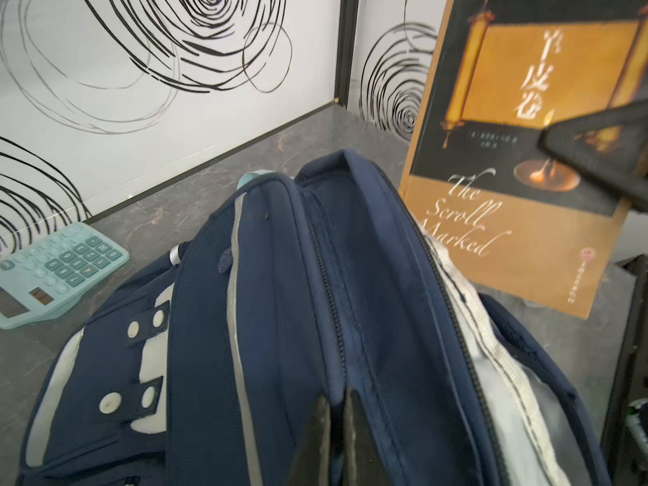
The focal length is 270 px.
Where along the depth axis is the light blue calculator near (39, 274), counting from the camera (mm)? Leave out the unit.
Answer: 375
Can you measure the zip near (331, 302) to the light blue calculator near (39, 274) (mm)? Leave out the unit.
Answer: 460
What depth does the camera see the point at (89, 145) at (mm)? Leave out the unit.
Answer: 445
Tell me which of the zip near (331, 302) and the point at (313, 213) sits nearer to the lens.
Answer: zip near (331, 302)
